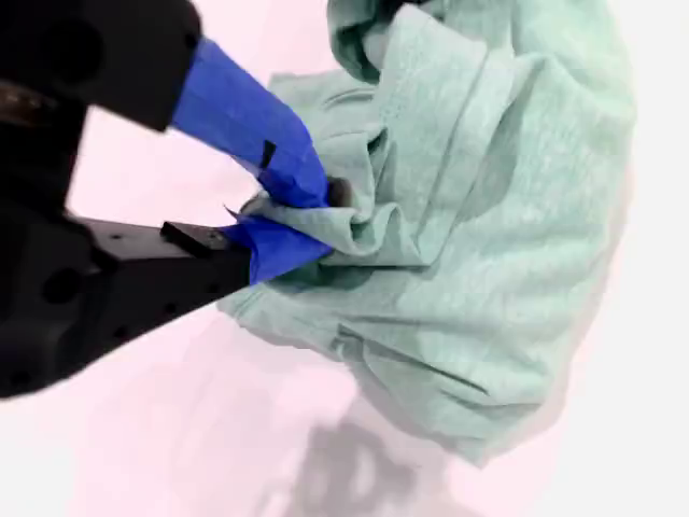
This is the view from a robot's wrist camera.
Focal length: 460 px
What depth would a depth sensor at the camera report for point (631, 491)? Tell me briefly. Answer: From the lens, point (631, 491) is about 11.0 cm away.
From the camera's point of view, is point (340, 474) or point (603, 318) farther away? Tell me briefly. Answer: Comparing point (603, 318) with point (340, 474), the object at greater depth is point (340, 474).
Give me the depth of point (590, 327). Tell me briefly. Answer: In camera coordinates, point (590, 327) has a depth of 12.1 cm.
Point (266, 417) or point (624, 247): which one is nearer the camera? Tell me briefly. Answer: Of point (266, 417) and point (624, 247), the lower depth value goes to point (624, 247).
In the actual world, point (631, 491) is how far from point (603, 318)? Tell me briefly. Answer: The direct distance between point (631, 491) and point (603, 318) works out to 4.4 cm.
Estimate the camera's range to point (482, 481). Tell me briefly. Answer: The range from the camera to point (482, 481) is 12.8 cm.
